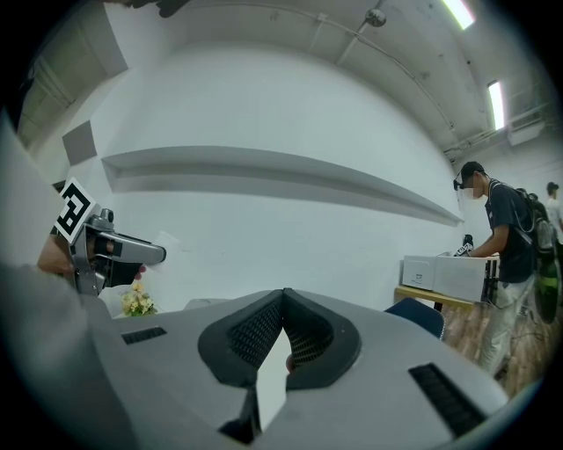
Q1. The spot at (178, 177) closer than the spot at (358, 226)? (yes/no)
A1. yes

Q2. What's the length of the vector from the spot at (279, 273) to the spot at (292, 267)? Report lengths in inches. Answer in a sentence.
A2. The distance of the spot at (279, 273) from the spot at (292, 267) is about 2.8 inches.

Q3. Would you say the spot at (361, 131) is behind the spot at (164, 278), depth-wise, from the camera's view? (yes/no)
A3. yes

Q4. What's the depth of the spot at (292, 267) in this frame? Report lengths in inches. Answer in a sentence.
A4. Along the camera's viewing axis, the spot at (292, 267) is 25.1 inches out.

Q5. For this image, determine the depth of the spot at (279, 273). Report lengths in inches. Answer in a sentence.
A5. The range from the camera to the spot at (279, 273) is 24.4 inches.

